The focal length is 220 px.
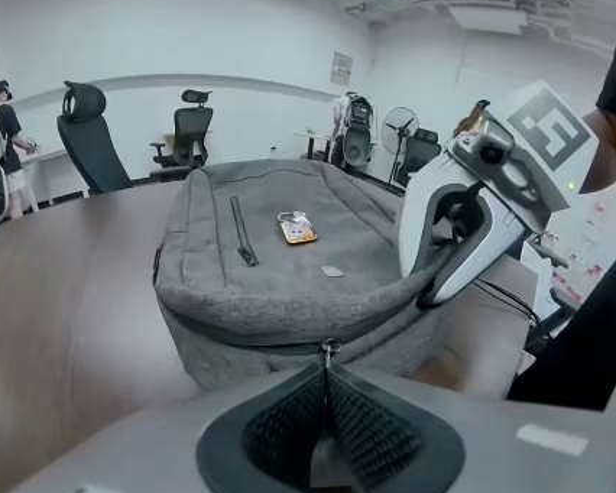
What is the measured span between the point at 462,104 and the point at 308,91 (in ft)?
7.677

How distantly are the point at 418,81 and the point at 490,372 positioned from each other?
4.149 metres

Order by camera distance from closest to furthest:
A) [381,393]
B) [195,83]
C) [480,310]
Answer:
[381,393]
[480,310]
[195,83]

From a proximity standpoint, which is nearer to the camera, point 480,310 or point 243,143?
point 480,310

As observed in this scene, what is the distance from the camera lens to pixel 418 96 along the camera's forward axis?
9.387ft

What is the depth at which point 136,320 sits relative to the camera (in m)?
0.196

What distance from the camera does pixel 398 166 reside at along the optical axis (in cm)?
313.3

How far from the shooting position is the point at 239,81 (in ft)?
8.607

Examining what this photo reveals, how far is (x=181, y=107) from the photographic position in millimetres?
2413

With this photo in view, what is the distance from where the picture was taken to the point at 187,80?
226.5 cm

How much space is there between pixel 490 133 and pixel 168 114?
11.098ft

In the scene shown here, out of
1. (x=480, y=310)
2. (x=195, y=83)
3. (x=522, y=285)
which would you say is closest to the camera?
(x=480, y=310)

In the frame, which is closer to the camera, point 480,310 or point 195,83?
point 480,310

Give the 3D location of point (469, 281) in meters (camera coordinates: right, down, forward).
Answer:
(0.117, 0.024, 0.135)

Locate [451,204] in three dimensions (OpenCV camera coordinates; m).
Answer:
(0.131, -0.040, 0.177)

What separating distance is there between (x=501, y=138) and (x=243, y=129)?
3.539m

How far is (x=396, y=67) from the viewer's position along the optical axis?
3.054 meters

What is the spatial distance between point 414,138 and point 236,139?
100.49 inches

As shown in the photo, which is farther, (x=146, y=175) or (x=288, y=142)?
(x=288, y=142)

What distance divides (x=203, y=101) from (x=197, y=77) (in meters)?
0.867

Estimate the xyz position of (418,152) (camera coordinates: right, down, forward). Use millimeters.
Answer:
(1504, -1319, 2705)

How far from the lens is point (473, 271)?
135mm

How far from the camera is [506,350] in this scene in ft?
0.647
